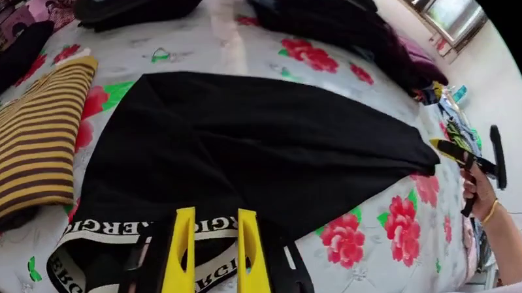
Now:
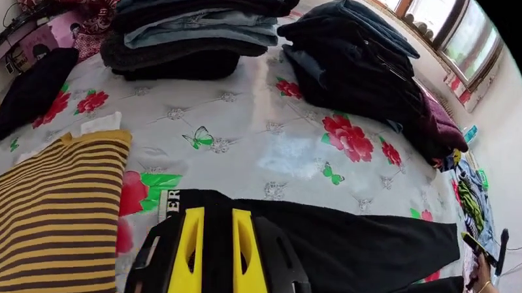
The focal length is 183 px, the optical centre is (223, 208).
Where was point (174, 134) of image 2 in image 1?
[135, 56]
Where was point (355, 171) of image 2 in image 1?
[316, 77]
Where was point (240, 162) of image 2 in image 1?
[194, 67]
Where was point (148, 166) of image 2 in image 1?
[111, 80]
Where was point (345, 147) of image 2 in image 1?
[306, 59]
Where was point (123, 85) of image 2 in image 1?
[93, 36]
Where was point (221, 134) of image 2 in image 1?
[176, 50]
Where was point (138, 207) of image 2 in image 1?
[99, 108]
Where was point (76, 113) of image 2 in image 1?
[52, 65]
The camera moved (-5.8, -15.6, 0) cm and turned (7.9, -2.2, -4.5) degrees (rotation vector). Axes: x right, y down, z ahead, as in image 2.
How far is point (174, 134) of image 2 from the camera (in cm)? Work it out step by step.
Same point in image 1: (135, 56)
Lens distortion: too large to triangulate
Depth by eye ≈ 34.9 cm
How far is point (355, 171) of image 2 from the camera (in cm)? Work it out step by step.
Same point in image 1: (316, 77)
Lens distortion: too large to triangulate
Depth by eye ≈ 36.8 cm
